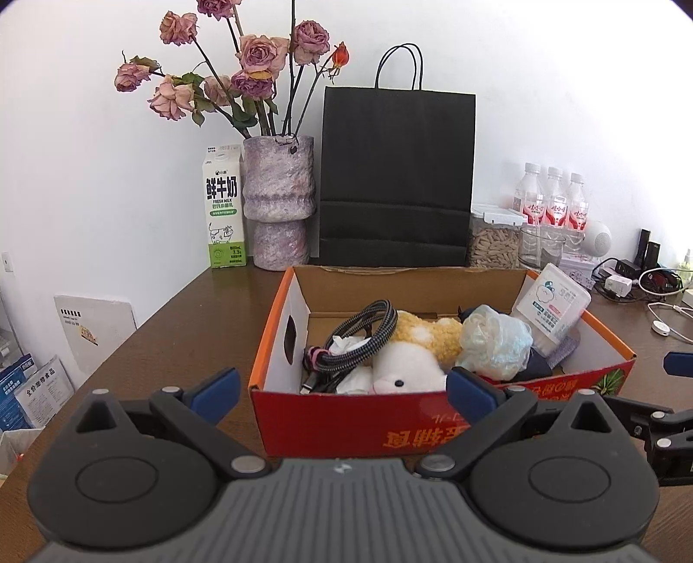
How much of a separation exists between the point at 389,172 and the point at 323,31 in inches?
10.05

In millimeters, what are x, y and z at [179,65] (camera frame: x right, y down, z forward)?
(-370, -503, 525)

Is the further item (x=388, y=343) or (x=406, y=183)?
(x=406, y=183)

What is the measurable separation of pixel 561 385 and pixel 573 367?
0.414ft

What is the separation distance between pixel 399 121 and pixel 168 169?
1.693 ft

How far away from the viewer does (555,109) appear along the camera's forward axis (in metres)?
0.503

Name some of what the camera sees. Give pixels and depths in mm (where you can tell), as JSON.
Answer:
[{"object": "braided cable", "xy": [364, 334]}, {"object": "crumpled plastic bag", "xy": [493, 342], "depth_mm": 230}, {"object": "black paper bag", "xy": [396, 177], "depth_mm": 502}, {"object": "box", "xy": [355, 415], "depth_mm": 194}, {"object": "brown tabletop", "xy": [207, 320], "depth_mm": 412}]

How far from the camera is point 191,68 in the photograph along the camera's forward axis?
0.528m

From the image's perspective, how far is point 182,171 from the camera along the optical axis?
62.6cm

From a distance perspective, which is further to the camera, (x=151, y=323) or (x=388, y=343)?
(x=151, y=323)

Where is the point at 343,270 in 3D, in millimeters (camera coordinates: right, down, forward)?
(-1, -23, 396)

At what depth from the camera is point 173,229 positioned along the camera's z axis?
68.0 cm

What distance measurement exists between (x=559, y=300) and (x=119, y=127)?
93.6 cm

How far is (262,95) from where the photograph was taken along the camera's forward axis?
16.10 inches

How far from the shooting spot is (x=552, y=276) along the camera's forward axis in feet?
0.952

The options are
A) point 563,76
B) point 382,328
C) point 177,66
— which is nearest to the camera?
point 382,328

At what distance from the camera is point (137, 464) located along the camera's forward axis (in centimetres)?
5.0

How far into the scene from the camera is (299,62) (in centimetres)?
38.7
